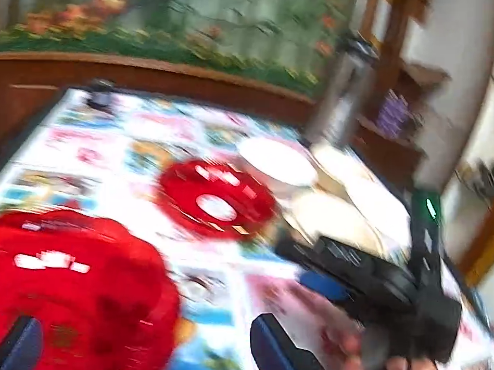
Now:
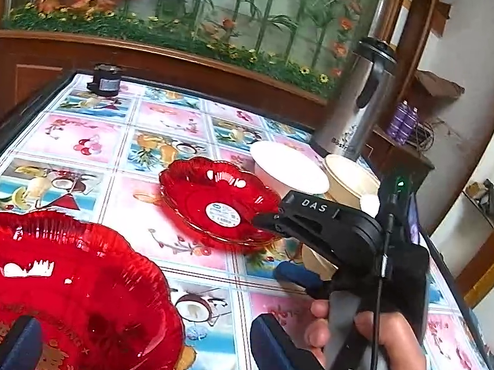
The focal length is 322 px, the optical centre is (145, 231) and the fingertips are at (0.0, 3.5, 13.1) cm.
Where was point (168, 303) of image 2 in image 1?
[171, 285]
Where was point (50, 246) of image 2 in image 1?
[61, 241]
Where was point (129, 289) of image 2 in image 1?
[135, 274]
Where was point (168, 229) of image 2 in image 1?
[167, 223]
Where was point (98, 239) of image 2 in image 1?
[104, 234]
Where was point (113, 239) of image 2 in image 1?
[118, 233]
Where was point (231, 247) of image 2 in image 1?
[227, 235]
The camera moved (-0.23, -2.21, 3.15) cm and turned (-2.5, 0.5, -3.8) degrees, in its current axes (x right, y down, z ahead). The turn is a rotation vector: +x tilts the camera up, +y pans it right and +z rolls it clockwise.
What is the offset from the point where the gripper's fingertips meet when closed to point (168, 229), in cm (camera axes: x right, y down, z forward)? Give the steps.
Same point in image 1: (167, 223)
Lens distortion: small
Corrected for the turn = (167, 223) rotated by (2.5, -0.5, 3.8) degrees = (165, 210)
Shift in y = 210 - 229 = -19 px
Pixels from centre = 210 - 231 = -21 px
Depth = (focal length * move down - pixels from centre * move ahead) / shift = (322 * (-2.21) - (-21) * 3.15) / (-19) = (-711.62 - (-66.15)) / (-19) = -645.47 / (-19) = 34.0 cm
Right of the camera = (x - centre x) * depth / focal length = (168 - 145) * 34.0 / 322 = 2.4 cm
Down from the camera = (y - centre y) * depth / focal length = (229 - 231) * 34.0 / 322 = -0.2 cm
Offset = (right, down, depth) - fingertips = (2.4, -0.2, 34.0) - (0.0, 3.5, 13.1) = (2.4, -3.7, 20.9) cm
Between the fingers? no
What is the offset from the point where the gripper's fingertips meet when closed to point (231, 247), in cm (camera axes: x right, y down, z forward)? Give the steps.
Same point in image 1: (227, 235)
Lens distortion: small
Corrected for the turn = (227, 235) rotated by (2.5, -0.5, 3.8) degrees = (224, 226)
Shift in y = 226 - 247 = -21 px
Pixels from centre = 226 - 231 = -5 px
Depth = (focal length * move down - pixels from centre * move ahead) / shift = (322 * (-2.21) - (-5) * 3.15) / (-21) = (-711.62 - (-15.75)) / (-21) = -695.87 / (-21) = 33.1 cm
Right of the camera ~ 9.1 cm
Down from the camera ~ 1.7 cm
Offset = (right, down, depth) - fingertips = (9.1, 1.7, 33.1) - (0.0, 3.5, 13.1) = (9.1, -1.8, 20.0) cm
Between the fingers? no
